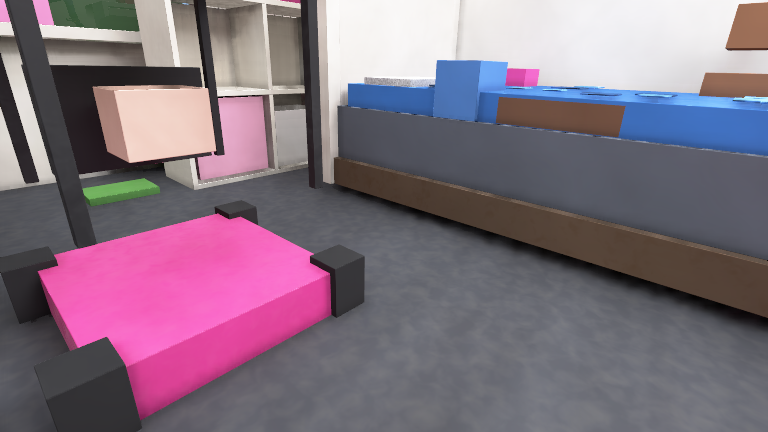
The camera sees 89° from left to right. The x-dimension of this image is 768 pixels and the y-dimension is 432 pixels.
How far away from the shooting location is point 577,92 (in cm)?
144.7

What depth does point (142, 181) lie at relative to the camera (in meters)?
1.933

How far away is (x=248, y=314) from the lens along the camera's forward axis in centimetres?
80.0

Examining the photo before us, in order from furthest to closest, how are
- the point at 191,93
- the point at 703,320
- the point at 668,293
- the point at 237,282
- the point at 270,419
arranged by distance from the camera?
1. the point at 668,293
2. the point at 703,320
3. the point at 237,282
4. the point at 191,93
5. the point at 270,419

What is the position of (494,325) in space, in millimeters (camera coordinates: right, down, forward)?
(274, 271, 966)

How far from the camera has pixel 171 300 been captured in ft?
2.709

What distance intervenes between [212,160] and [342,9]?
38.37 inches

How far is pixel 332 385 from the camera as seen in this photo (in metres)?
0.773

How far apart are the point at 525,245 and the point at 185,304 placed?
1.106 metres

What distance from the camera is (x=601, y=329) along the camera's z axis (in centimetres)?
96.1

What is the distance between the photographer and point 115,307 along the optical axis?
31.41 inches

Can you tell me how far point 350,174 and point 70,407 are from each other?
1.369m

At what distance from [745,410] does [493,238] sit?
826 mm

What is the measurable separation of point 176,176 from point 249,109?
521mm

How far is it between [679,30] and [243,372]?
2.095 meters

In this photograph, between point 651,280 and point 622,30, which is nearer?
point 651,280

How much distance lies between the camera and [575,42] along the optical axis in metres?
1.939

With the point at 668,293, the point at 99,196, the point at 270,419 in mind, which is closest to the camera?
the point at 270,419

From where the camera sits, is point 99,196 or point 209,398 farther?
point 99,196

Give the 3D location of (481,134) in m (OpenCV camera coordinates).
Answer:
(0.339, -0.283, 1.354)

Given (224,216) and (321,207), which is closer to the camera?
(224,216)

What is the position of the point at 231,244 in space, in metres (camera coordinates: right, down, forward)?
(-0.426, 0.080, 1.088)

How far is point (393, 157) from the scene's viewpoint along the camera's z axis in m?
1.656
